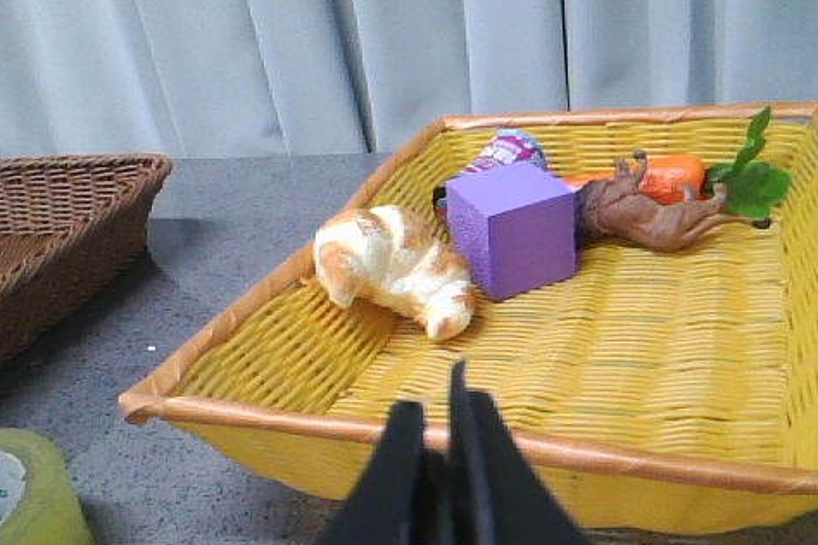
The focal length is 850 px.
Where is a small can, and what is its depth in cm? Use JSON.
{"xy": [511, 145], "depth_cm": 58.3}
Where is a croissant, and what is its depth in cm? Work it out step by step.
Position in the image: (382, 254)
Edges: (317, 237), (473, 293)
Apparent size = √((473 − 317)² + (293 − 237)²) = 166 px
True size ≈ 9.3 cm
Depth = focal length × true size ÷ apparent size = 850 × 9.3 ÷ 166 = 47.6 cm
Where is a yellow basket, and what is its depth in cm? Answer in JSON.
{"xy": [727, 383], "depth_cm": 40.9}
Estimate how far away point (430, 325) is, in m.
0.467
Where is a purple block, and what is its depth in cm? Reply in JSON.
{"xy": [511, 214], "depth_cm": 49.1}
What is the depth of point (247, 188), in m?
0.768
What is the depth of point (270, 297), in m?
0.440
